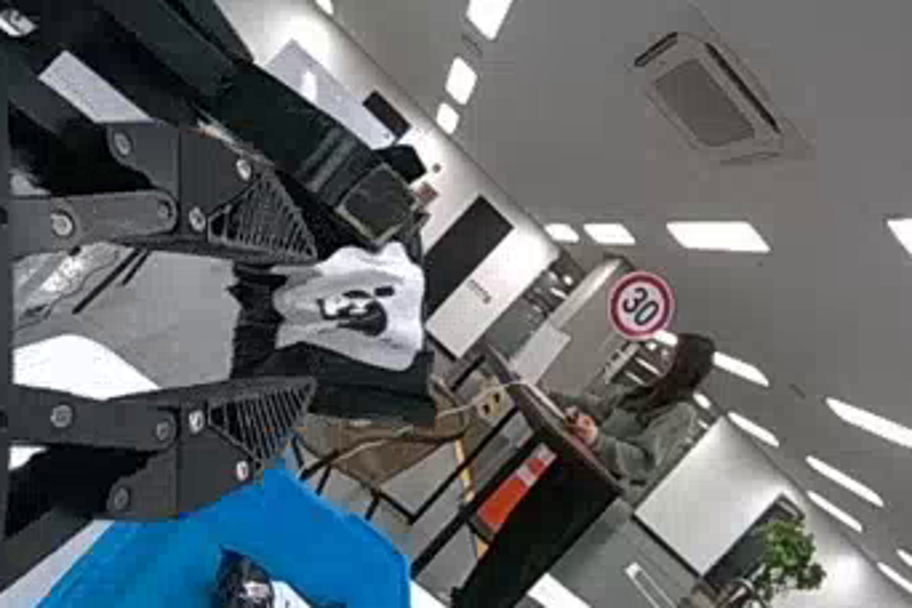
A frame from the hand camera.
Check whether the width of the round red-rimmed road sign is under 0.24 m. Yes or no?
Answer:
No
Camera distance of the round red-rimmed road sign? (in m)
Answer:
4.00
